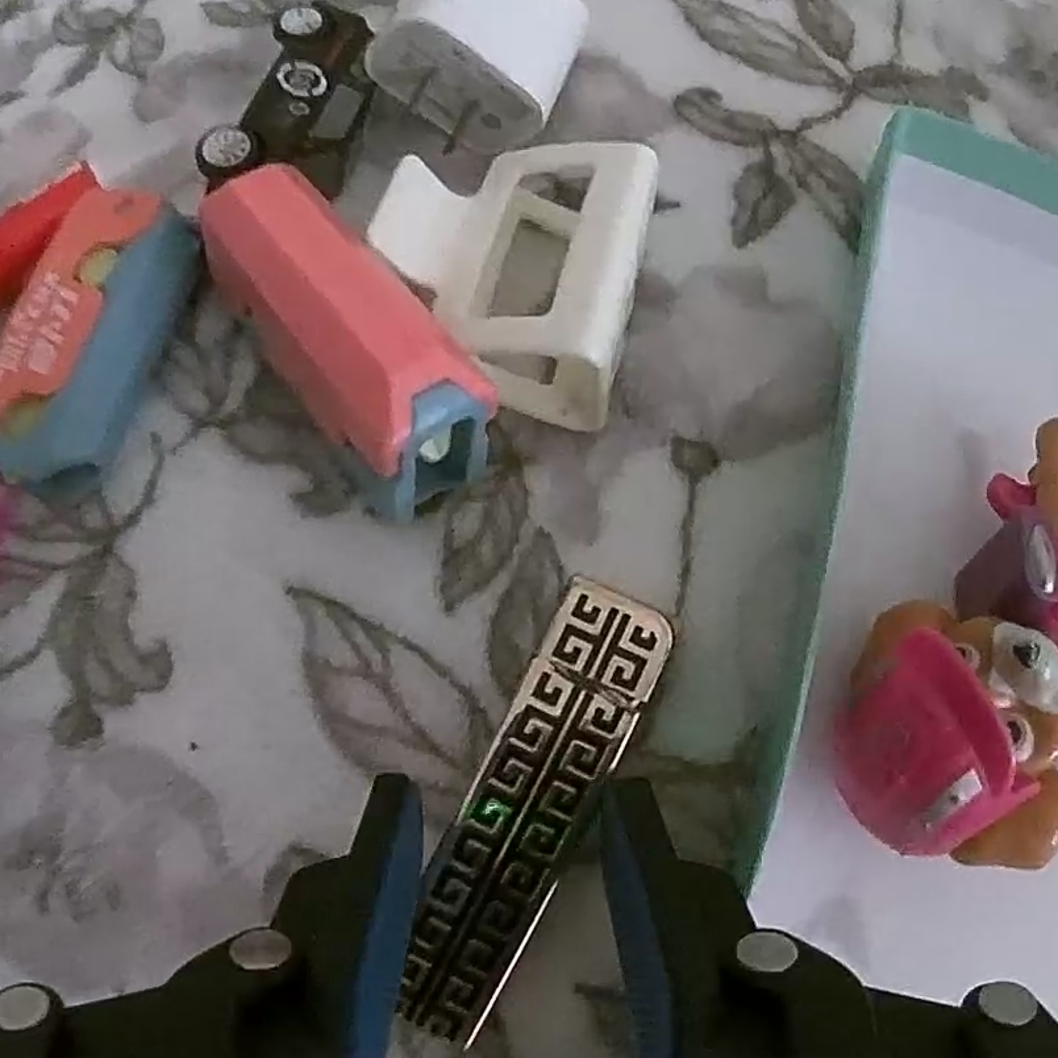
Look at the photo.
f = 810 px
Edge to edge, the gold key-pattern lighter spans 20 millimetres.
The range from the camera to the gold key-pattern lighter is 131 millimetres.
